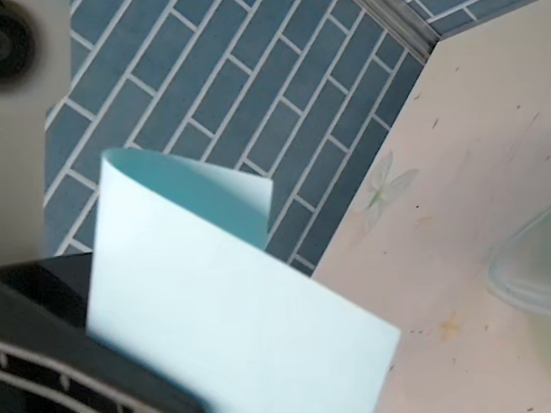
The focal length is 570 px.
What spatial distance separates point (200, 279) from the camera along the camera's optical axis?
0.114 meters

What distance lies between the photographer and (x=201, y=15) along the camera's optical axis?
2.350 ft

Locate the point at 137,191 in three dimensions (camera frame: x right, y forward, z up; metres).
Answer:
(-0.027, 0.120, 0.003)

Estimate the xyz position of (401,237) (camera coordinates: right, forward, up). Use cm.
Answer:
(12.8, 54.9, -3.0)

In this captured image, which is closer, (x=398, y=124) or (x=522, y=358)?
(x=522, y=358)

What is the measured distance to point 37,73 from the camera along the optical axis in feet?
0.486

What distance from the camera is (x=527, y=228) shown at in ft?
1.320

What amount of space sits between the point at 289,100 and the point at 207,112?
0.364 ft

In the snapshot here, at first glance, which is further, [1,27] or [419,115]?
[419,115]

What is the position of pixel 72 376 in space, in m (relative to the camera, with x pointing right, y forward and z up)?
(-0.040, 0.119, -0.032)

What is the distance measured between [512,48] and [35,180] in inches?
20.54

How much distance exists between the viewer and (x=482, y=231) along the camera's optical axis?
0.447 meters

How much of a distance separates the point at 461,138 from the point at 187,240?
0.486m

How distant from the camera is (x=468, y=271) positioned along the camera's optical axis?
1.421 feet

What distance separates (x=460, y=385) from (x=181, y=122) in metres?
0.461

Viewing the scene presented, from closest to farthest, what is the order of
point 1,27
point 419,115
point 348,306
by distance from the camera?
point 348,306 < point 1,27 < point 419,115

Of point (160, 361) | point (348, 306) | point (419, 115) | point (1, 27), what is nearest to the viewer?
point (348, 306)

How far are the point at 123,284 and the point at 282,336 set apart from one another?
0.038 m

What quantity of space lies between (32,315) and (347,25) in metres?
0.720

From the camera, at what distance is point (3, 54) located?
0.144 m

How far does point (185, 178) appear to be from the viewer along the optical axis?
127mm

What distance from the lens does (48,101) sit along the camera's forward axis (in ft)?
0.494
